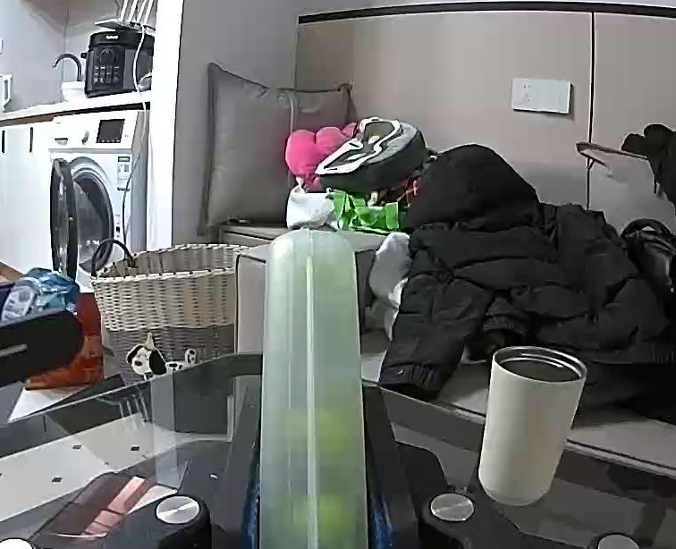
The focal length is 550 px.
Prompt: Taking the surface at (178, 331) as the reference, how far behind it is the surface at (86, 207) in depth? (in m) Round it. Format: JSON
Response: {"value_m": 0.4}

Prompt: How far away does the surface at (508, 133) sit from the point where this was shot? (in m) Round it. Format: JSON
Response: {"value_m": 1.5}

Prompt: distance camera the surface at (329, 135)
(in m) Round it. Format: JSON
Response: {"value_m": 1.5}

Prompt: How much depth separates the surface at (527, 323) from the surface at (198, 250)? (in m) Round it. Format: JSON
Response: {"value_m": 0.6}

